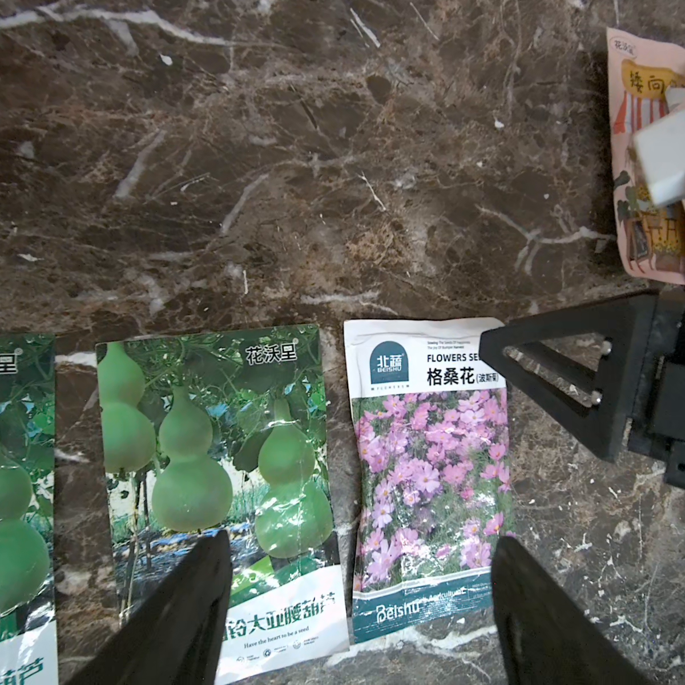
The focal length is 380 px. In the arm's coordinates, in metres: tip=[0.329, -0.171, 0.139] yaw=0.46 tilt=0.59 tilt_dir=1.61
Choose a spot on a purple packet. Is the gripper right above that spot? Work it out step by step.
Purple packet: pixel (430, 474)
Where the gripper would land: (296, 453)
Error right in the image ≈ 0.081 m
Error up in the image ≈ -0.016 m
Image right, in the arm's axes = (cos(yaw), sin(yaw)) = (cos(0.46), sin(0.46)) = (0.896, 0.444)
Image up, in the arm's axes = (-sin(yaw), cos(yaw)) = (-0.444, 0.896)
Move = error right · image right + error up · image up = 0.081 · (0.896, 0.444) + (-0.016) · (-0.444, 0.896) = (0.080, 0.022) m
Goal = tip + move = (0.329, -0.171) + (0.080, 0.022) = (0.409, -0.149) m
Length of the move = √(0.080² + 0.022²) = 0.083 m
Lined up (within 0.02 m)? 0.083 ≥ 0.02, so no
